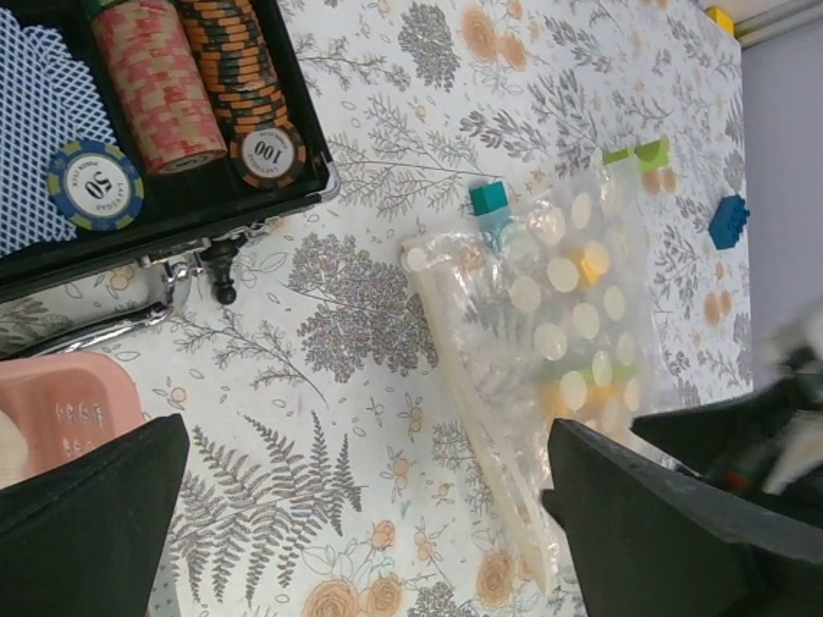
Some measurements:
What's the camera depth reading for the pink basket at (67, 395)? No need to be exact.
Looking through the camera, the pink basket at (67, 395) is about 24cm away.
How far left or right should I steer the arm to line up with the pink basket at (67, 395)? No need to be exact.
For the fingers to line up with the pink basket at (67, 395), the hand should shift 12cm to the left.
